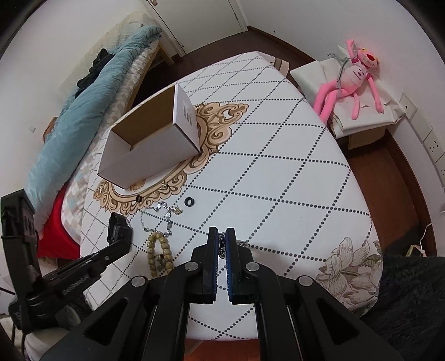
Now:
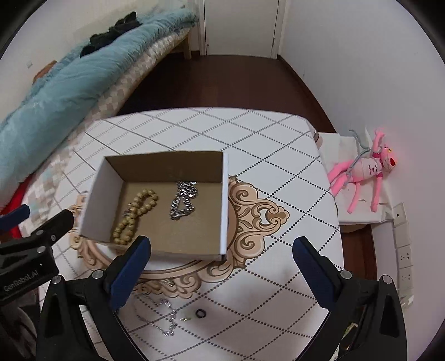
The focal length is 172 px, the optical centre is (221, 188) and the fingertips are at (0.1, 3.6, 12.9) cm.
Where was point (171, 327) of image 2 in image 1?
[168, 227]
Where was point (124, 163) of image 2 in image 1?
[124, 128]
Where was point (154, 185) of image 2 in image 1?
[149, 136]
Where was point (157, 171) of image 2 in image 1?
[146, 124]
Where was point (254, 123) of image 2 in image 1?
[212, 71]
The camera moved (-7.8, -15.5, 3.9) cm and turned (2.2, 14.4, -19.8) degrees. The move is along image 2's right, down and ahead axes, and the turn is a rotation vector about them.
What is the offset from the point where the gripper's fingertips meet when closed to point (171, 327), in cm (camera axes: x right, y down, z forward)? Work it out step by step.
Same point in image 1: (168, 227)
Lens distortion: too large to triangulate
Depth ≈ 16.0 cm
Right of the camera ≈ -6.4 cm
Down from the camera ≈ 17.9 cm
From the fingertips = (right, down, depth) - fingertips = (-6.4, 17.9, 16.0) - (0.1, 3.6, 12.9) = (-6.5, 14.3, 3.1) cm
If I closed now, would that point be between the fingertips? no
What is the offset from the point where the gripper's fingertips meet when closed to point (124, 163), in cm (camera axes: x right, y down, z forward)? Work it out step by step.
Same point in image 1: (124, 128)
Lens distortion: too large to triangulate
Depth ≈ 21.6 cm
Right of the camera ≈ -13.8 cm
Down from the camera ≈ -3.5 cm
From the fingertips = (right, down, depth) - fingertips = (-13.8, -3.5, 21.6) - (0.1, 3.6, 12.9) = (-13.9, -7.1, 8.7) cm
If I closed now, would that point be between the fingertips? no
